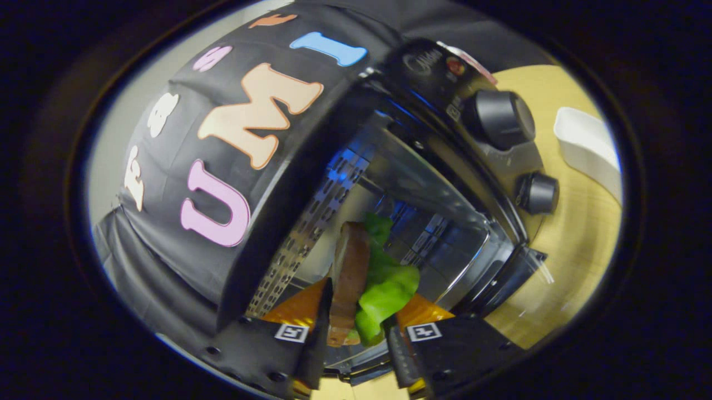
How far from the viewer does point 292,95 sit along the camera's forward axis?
43.3 centimetres

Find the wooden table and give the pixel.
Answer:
[578, 222]

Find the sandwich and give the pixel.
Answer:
[361, 283]

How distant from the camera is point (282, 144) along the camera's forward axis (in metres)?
0.466

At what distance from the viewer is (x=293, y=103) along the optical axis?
441mm

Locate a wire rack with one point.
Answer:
(473, 261)

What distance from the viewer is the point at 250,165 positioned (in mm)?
456

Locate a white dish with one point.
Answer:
(589, 144)

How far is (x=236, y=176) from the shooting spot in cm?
45.4

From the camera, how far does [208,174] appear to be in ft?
1.404

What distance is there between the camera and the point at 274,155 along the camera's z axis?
0.468m

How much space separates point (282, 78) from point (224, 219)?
568 mm

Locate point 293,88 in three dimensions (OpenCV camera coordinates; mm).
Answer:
(-208, -431, 427)

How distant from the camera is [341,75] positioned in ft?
1.483

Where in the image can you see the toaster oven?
[434, 183]

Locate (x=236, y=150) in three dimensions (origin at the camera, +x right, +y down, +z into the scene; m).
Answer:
(-0.372, -0.194, 0.431)

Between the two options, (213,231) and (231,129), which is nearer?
(231,129)

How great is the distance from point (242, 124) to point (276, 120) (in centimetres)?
11.3

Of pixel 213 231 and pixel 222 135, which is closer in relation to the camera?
pixel 222 135

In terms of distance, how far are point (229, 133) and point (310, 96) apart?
0.284 m

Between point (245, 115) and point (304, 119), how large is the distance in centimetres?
19.5
